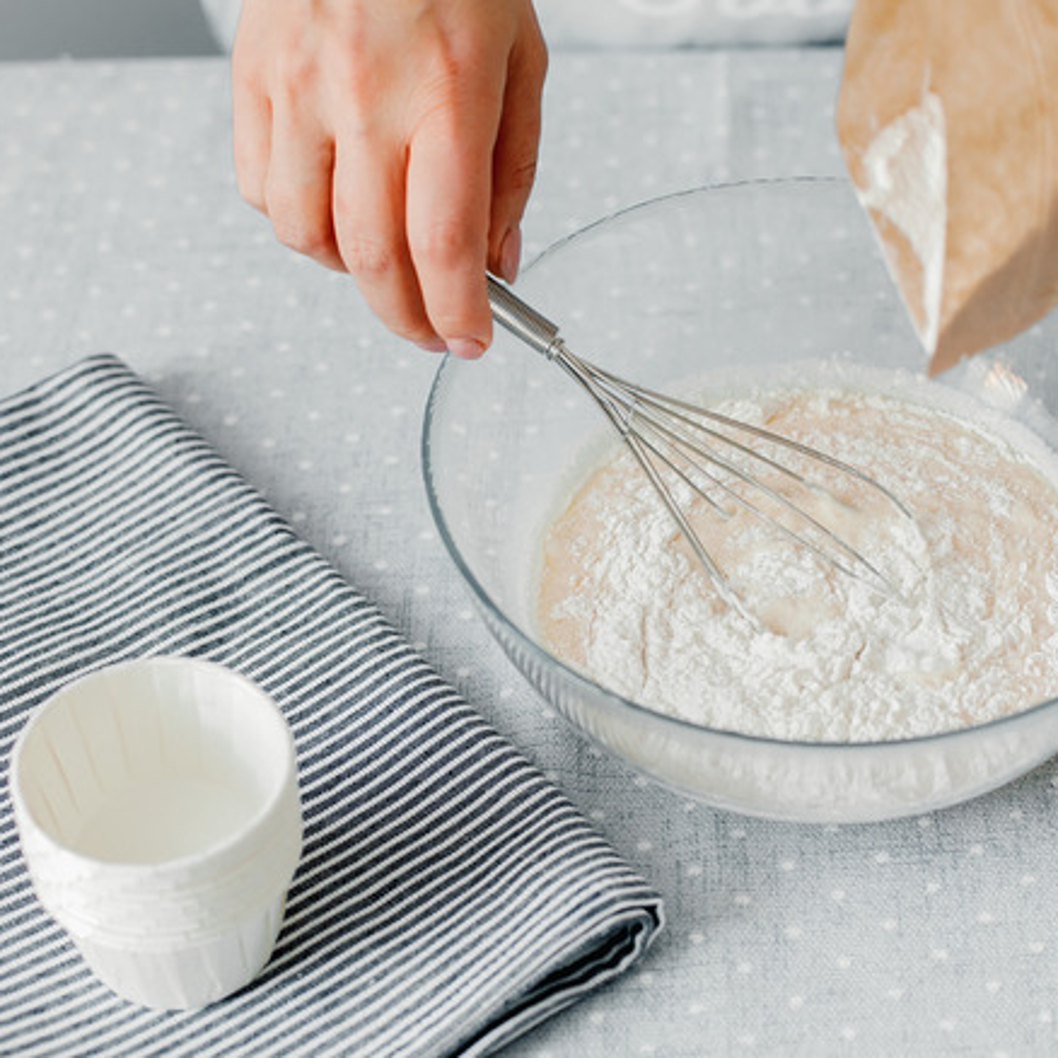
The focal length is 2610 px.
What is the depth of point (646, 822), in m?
0.70
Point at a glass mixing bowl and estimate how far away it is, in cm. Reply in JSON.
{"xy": [779, 317], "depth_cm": 81.9}
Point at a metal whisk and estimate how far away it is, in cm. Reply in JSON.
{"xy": [704, 455], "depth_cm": 70.4}
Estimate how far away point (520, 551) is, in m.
0.76
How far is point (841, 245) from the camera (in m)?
0.81
